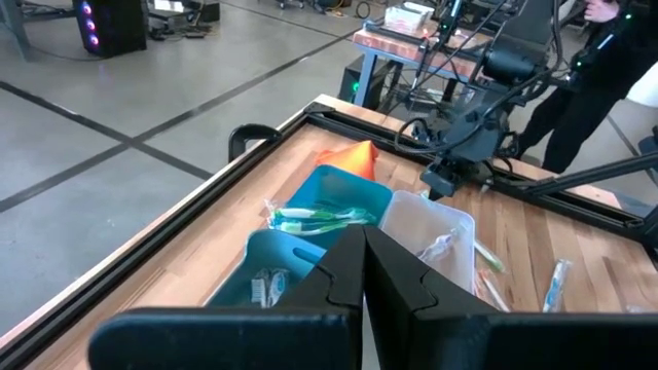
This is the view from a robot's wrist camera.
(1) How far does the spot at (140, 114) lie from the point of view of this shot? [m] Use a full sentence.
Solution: The distance between the lens and the spot at (140, 114) is 2.277 meters.
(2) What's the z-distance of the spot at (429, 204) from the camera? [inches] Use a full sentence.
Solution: Measured from the camera, the spot at (429, 204) is 20.3 inches away.
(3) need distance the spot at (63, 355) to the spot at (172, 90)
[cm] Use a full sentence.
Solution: The distance from the spot at (63, 355) to the spot at (172, 90) is 268.9 centimeters.
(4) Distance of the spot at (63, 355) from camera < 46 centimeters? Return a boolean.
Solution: True
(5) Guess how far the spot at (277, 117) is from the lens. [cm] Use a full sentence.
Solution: The spot at (277, 117) lies at roughly 257.4 centimeters from the camera.
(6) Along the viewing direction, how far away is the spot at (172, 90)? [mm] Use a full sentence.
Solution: The range from the camera to the spot at (172, 90) is 2632 millimeters.
